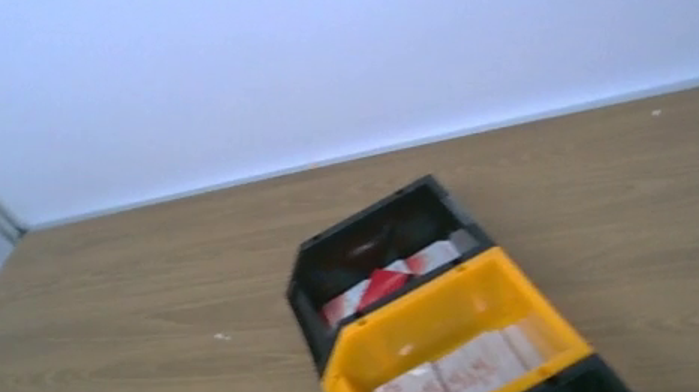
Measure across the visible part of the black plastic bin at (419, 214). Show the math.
Physical size ≈ 17.8 cm
Edges: (297, 320), (453, 202)
Apparent size = √((453 − 297)² + (320 − 202)²) = 196 px
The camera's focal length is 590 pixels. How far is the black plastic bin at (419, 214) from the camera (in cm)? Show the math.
Depth = focal length × physical size ÷ apparent size = 590 × 17.8 ÷ 196 = 53.6 cm
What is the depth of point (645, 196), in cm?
53.9
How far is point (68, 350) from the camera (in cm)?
70.6
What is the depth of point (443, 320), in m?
0.480
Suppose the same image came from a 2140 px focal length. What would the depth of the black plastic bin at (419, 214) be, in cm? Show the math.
Depth = focal length × physical size ÷ apparent size = 2140 × 17.8 ÷ 196 = 194.3 cm
